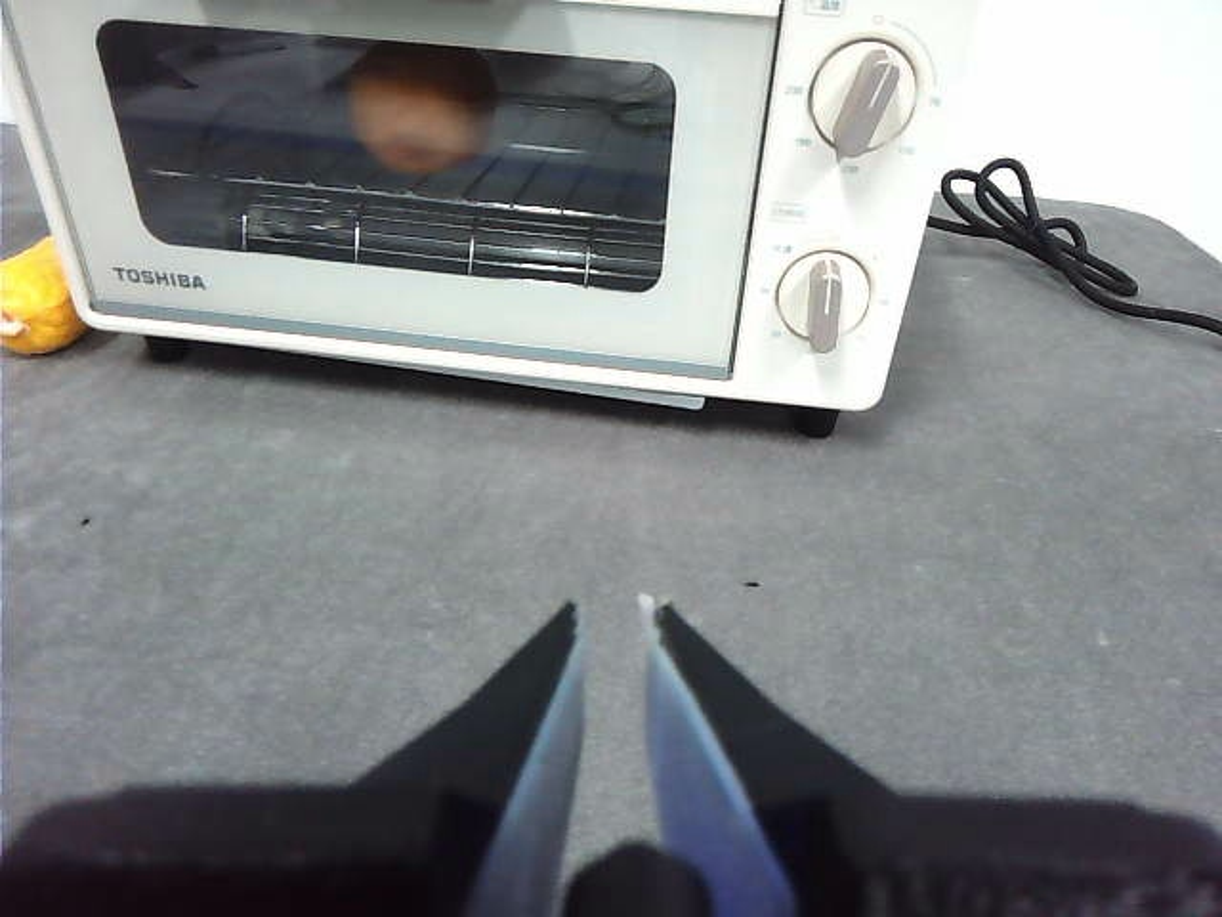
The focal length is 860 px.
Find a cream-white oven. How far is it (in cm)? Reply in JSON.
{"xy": [631, 199], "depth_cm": 33.8}
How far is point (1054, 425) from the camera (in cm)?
43.2
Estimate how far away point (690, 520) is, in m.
0.347
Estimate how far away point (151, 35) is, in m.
0.321
